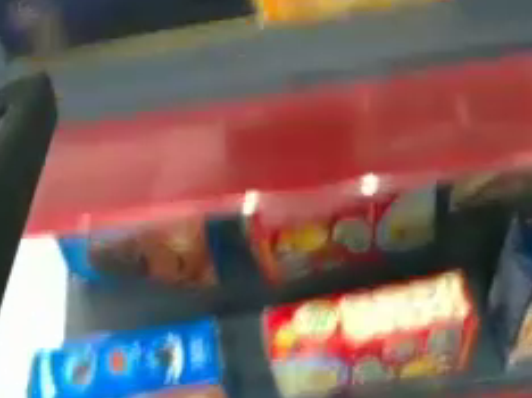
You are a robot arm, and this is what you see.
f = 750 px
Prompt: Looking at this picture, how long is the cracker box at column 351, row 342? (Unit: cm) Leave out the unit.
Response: 14

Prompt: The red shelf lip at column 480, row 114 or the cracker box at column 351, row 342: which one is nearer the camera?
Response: red shelf lip

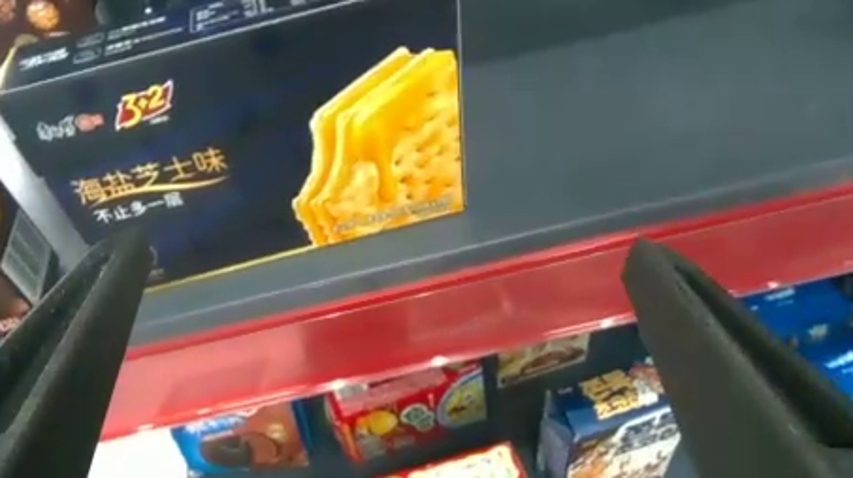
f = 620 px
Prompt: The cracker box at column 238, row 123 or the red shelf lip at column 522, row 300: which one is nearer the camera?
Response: cracker box

